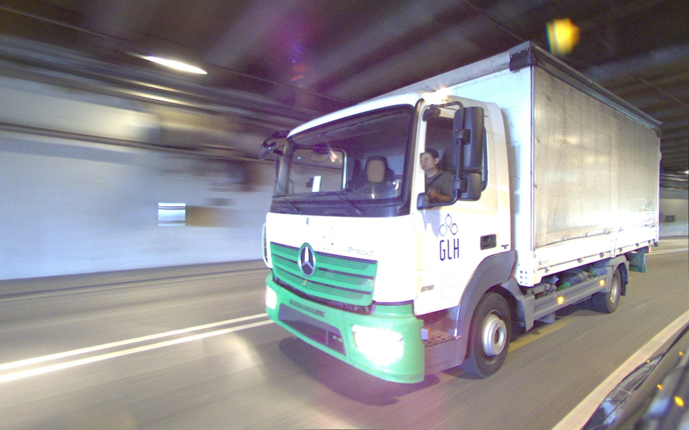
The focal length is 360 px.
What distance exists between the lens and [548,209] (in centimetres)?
362

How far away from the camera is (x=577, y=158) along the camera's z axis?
13.3ft

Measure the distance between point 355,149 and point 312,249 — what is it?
1816 mm

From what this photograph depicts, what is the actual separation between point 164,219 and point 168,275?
77.1 inches

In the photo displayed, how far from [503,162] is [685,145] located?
2213cm

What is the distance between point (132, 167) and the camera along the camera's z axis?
332 inches

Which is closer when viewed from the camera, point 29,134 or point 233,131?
point 29,134

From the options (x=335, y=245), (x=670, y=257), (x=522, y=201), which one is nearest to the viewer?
(x=335, y=245)

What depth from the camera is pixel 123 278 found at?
280 inches

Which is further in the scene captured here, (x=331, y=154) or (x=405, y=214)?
(x=331, y=154)

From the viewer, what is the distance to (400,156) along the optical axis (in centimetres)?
474

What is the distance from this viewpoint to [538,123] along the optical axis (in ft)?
11.4

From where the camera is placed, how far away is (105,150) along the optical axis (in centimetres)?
812

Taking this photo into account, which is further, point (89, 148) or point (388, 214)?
point (89, 148)

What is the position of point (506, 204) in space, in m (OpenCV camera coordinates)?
(1.60, -0.06, 3.43)

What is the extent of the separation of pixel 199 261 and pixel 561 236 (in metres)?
8.29

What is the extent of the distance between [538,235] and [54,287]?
7.58 m

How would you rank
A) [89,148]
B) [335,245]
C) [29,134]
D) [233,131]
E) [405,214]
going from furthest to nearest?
[233,131] > [89,148] > [29,134] > [335,245] > [405,214]

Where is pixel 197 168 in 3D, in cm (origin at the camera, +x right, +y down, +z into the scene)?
(-375, -108, 938)

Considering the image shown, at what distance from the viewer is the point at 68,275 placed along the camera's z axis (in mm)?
7364

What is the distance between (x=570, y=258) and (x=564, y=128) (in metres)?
1.39

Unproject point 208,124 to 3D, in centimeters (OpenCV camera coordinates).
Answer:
(-324, -206, 880)

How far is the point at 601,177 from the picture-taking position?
4.60 meters
